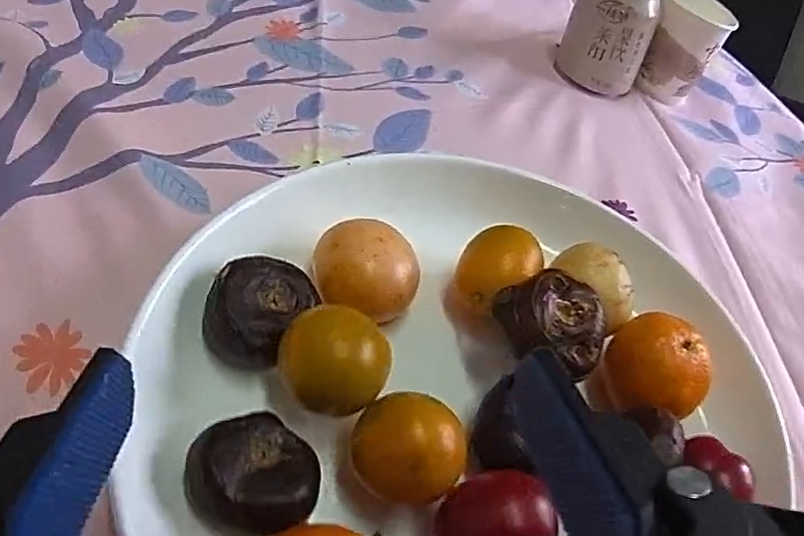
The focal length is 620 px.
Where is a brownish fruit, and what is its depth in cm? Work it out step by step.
Position in the image: (368, 267)
Endpoints: (315, 246), (417, 287)
Apparent size = √((417 - 315)² + (287 - 246)²) = 110 px
Physical size ≈ 4.2 cm
Depth = focal length · physical size / apparent size = 620 · 4.2 / 110 = 23.7 cm
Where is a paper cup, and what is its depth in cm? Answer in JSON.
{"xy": [694, 23], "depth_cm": 37.9}
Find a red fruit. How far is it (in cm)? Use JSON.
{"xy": [500, 519], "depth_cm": 15.3}
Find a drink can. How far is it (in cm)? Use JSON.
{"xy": [606, 37], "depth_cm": 39.6}
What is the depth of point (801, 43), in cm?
123.6
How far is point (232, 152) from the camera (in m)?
0.320
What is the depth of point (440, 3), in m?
0.486
